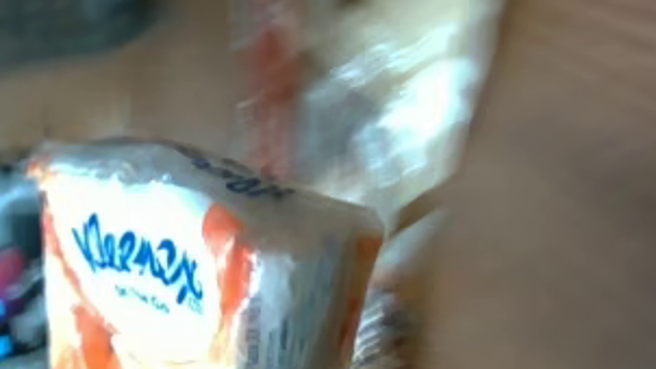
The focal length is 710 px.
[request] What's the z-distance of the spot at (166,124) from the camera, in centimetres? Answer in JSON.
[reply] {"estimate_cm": 61.1}
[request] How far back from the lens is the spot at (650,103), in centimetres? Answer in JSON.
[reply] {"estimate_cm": 17.1}
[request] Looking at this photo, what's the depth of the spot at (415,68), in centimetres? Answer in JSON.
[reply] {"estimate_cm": 22.6}
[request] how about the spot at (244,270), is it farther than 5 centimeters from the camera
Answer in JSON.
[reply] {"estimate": true}
